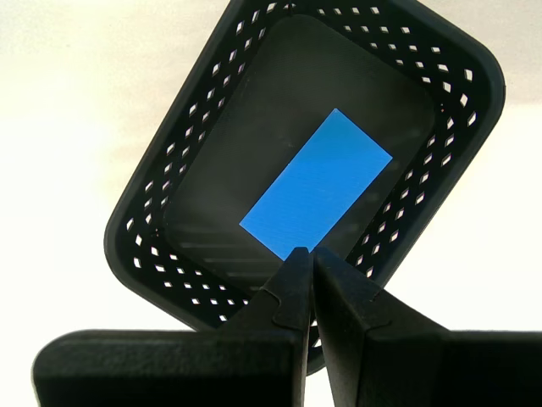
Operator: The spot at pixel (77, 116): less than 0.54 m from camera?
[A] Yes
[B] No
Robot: A
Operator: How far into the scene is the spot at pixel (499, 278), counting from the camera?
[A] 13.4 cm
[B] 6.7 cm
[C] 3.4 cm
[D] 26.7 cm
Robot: D
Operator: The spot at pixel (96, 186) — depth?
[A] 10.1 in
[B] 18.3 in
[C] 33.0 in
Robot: A
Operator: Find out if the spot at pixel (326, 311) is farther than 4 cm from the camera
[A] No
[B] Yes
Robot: B
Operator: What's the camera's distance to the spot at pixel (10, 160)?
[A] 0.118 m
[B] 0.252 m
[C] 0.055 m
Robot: B
